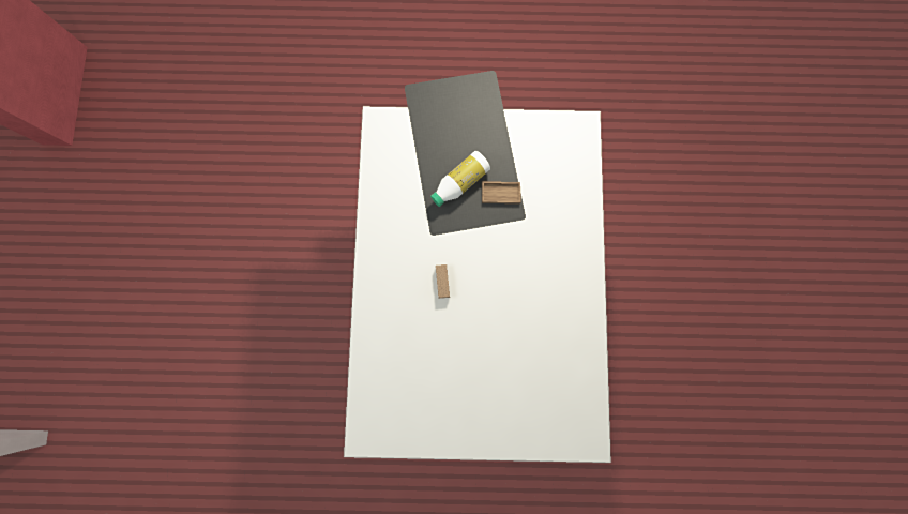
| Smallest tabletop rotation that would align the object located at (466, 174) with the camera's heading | 47° |
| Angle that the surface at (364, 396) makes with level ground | 0° |
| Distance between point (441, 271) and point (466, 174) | 22 centimeters |
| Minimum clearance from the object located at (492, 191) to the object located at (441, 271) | 16 centimeters |
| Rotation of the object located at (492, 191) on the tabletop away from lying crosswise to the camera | 1° |
